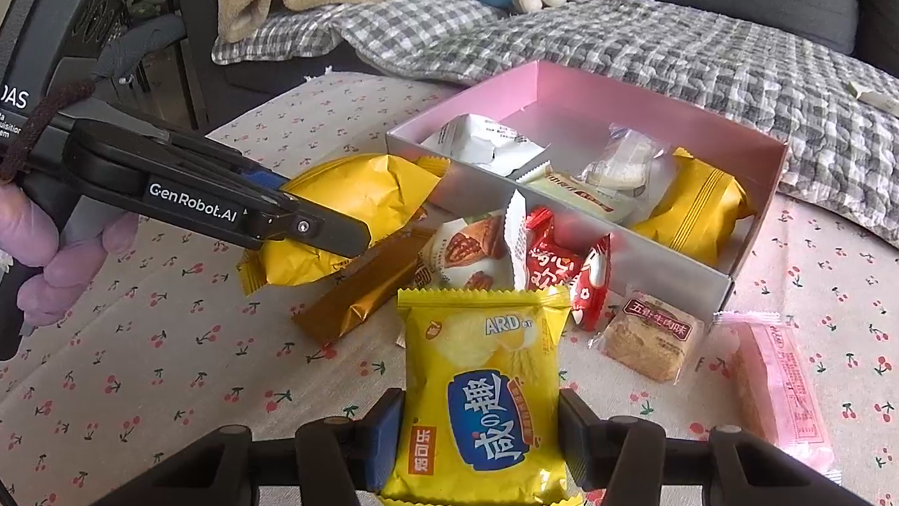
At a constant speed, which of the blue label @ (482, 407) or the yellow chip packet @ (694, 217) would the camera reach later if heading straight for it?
the yellow chip packet
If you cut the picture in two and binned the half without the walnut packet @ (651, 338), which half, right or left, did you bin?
left
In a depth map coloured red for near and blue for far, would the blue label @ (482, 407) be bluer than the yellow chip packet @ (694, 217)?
no
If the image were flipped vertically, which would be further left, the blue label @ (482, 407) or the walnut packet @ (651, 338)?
the blue label
